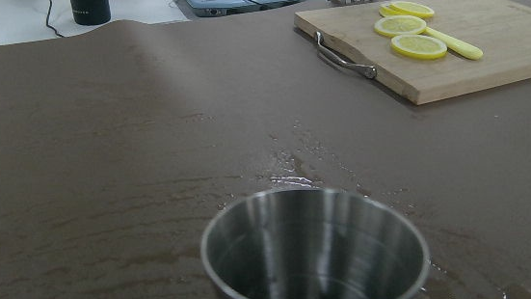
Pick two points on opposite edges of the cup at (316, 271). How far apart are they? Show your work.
Physical span ≈ 8.2 cm
Edge pixels: (205, 271), (429, 271)
Span in pixels = 429 − 205 = 224 px
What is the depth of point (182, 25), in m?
0.586
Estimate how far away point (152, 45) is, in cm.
52.4
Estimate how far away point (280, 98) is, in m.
0.425
